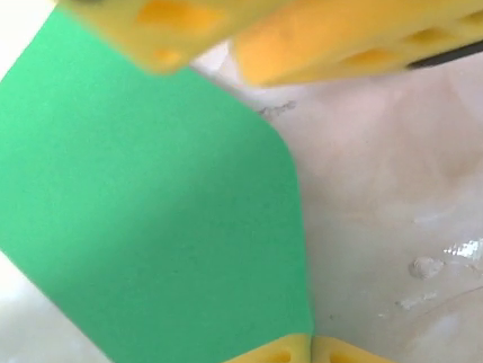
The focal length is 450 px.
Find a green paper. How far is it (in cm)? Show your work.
Position in the image: (136, 192)
Edges: (53, 302), (244, 108)
Apparent size = sqrt((244 - 53)^2 + (302 - 108)^2) = 272 px
Physical size: about 9.8 cm
Depth = focal length * physical size / apparent size = 450 * 9.8 / 272 = 16.2 cm
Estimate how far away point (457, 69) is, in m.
0.14
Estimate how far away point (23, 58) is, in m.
0.18
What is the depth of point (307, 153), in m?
0.14
